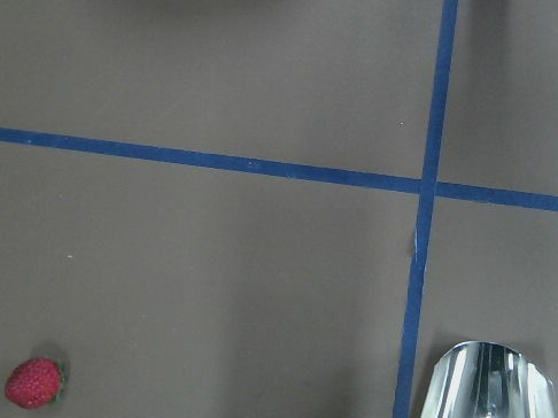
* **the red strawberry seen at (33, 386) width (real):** 3.2 centimeters
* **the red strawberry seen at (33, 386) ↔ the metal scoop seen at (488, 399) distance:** 28.6 centimeters
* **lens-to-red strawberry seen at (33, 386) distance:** 33.9 centimeters
